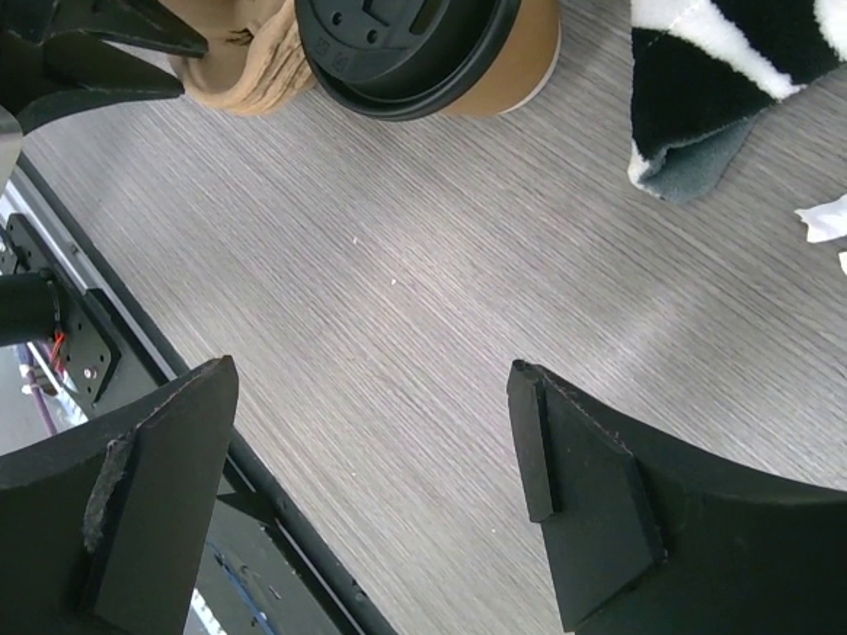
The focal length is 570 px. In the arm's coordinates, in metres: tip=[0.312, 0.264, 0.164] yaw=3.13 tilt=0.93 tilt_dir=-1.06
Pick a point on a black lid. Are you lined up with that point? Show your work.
Black lid: pixel (402, 32)
Where the gripper would land if it went straight down: (549, 317)
Offset right in the picture: about -0.017 m
Offset up in the picture: about 0.102 m
Picture right, in the arm's axes = (cos(yaw), sin(yaw)) = (cos(3.13), sin(3.13)) = (-1.000, 0.012)
Picture up, in the arm's axes = (-sin(yaw), cos(yaw)) = (-0.012, -1.000)
Move = offset right * picture right + offset up * picture up = -0.017 * (-1.000, 0.012) + 0.102 * (-0.012, -1.000) = (0.016, -0.102) m
Goal = tip + move = (0.312, 0.264) + (0.016, -0.102) = (0.328, 0.162) m
Length of the move = sqrt(0.016^2 + (-0.102)^2) = 0.103 m
Lined up (within 0.02 m)? 0.103 >= 0.02, so no
